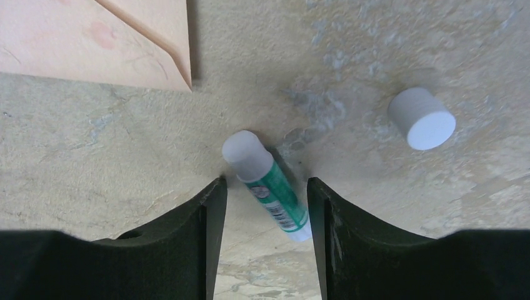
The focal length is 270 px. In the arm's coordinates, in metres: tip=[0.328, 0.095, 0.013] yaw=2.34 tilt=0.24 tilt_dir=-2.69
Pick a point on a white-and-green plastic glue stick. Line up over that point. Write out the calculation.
White-and-green plastic glue stick: at (269, 189)
Going straight down, the gripper lands at: (266, 201)
Offset right in the picture ≈ 0.001 m
Offset up in the picture ≈ 0.017 m
Picture right, in the arm's axes = (cos(yaw), sin(yaw)) = (cos(2.34), sin(2.34)) = (-0.696, 0.718)
Picture up, in the arm's axes = (-sin(yaw), cos(yaw)) = (-0.718, -0.696)
Move = offset right × picture right + offset up × picture up = 0.001 × (-0.696, 0.718) + 0.017 × (-0.718, -0.696) = (-0.013, -0.011) m
Goal = tip + move = (0.328, 0.095) + (-0.013, -0.011) = (0.315, 0.084) m
Length of the move = √((-0.013)² + (-0.011)²) = 0.017 m
Lined up before moving (within 0.02 m)? 0.017 < 0.02, so yes
